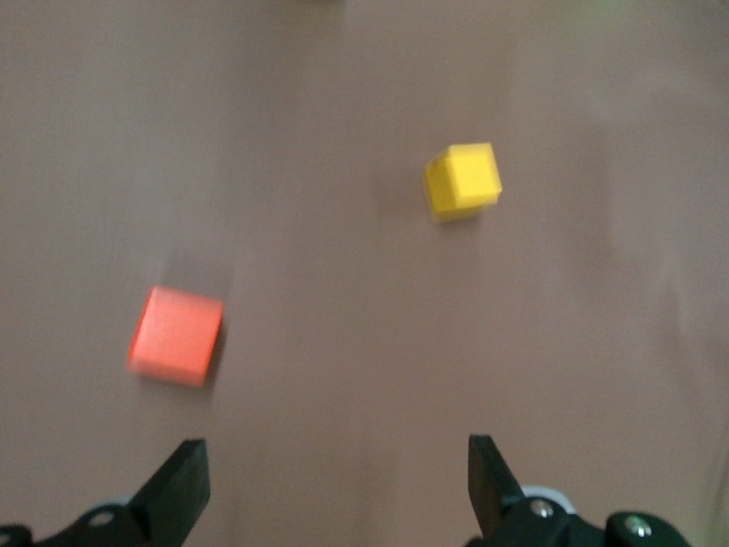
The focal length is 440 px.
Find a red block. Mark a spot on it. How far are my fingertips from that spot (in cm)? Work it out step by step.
Where the fingertips would meet: at (340, 445), depth ~ 16.4 cm
Red block: at (178, 327), depth ~ 29.3 cm
Ahead = object depth - fingertip depth = 29.3 - 16.4 = 12.9 cm
Right of the fingertips ~ -11.6 cm
Down from the fingertips ~ -3.0 cm
Straight-line distance = sqrt(ahead**2 + right**2 + down**2) = sqrt(12.9**2 + (-11.6)**2 + (-3.0)**2) = 17.6 cm
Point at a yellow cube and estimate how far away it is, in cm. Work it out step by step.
Location: (461, 177)
Edges: (426, 188), (496, 172)
Span in pixels = sqrt((496 - 426)**2 + (188 - 172)**2) = 72 px
Real span ~ 6.6 cm
Depth = focal length * real span / span in pixels = 440 * 6.6 / 72 = 40.3 cm
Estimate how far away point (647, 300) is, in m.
0.514
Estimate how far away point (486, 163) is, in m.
0.410
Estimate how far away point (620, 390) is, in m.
0.476
